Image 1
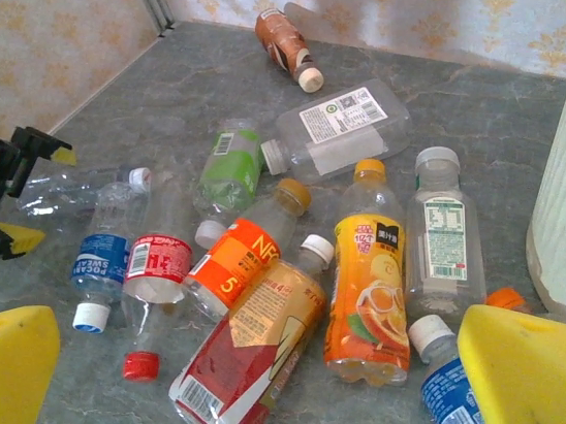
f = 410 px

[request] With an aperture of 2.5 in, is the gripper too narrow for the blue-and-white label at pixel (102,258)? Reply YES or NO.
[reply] NO
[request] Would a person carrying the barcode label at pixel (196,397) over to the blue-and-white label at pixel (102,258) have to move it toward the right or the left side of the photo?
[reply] left
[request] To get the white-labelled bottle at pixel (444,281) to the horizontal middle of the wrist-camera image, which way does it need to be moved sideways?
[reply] left
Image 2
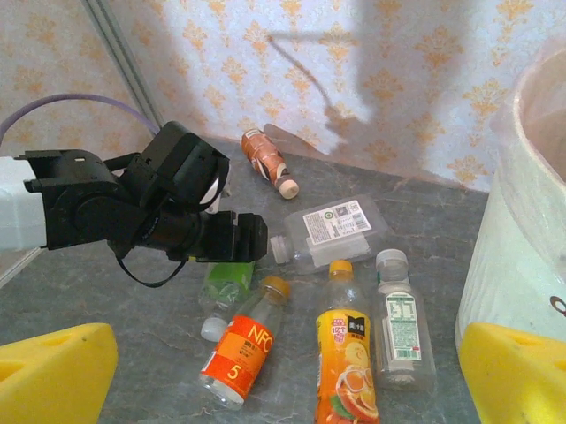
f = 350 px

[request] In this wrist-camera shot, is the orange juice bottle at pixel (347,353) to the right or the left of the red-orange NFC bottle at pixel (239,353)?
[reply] right
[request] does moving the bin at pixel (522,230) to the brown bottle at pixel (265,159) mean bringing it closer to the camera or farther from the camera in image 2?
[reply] farther
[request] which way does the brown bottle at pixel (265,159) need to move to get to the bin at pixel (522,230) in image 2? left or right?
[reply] right
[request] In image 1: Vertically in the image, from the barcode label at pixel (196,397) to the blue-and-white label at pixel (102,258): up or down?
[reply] up
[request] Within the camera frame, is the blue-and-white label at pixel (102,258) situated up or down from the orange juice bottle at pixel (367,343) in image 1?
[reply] up
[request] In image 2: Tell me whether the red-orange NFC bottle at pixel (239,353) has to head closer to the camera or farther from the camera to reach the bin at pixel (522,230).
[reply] closer
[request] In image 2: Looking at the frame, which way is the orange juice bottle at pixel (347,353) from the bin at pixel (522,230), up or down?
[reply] down
